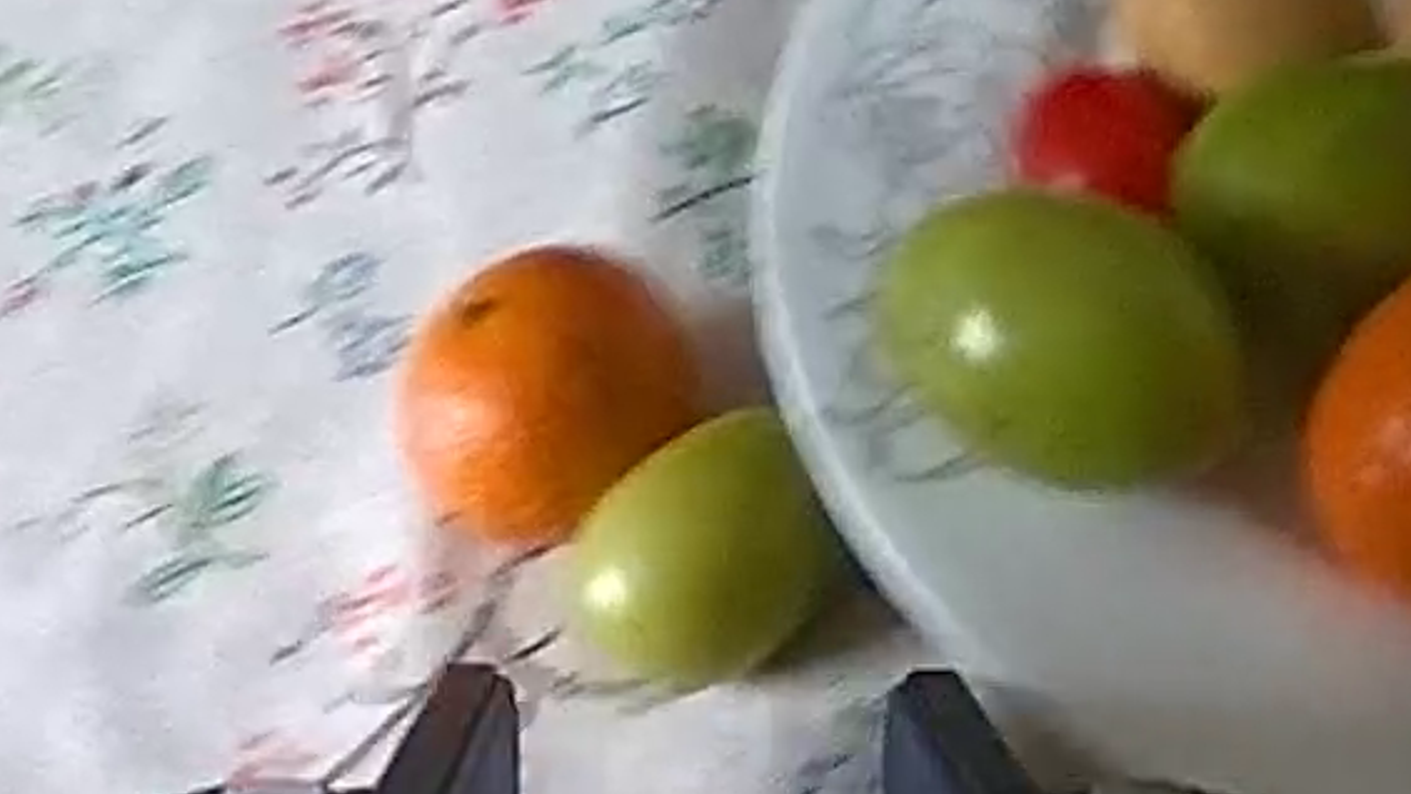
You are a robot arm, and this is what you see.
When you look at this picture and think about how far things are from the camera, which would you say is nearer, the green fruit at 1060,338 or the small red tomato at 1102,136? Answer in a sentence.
Of the green fruit at 1060,338 and the small red tomato at 1102,136, the one in front from the camera's view is the green fruit.
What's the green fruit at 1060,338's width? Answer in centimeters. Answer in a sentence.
The true width of the green fruit at 1060,338 is 3.4 centimeters.
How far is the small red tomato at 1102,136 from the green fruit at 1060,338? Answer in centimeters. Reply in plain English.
Straight-line distance, the small red tomato at 1102,136 to the green fruit at 1060,338: 3.7 centimeters.
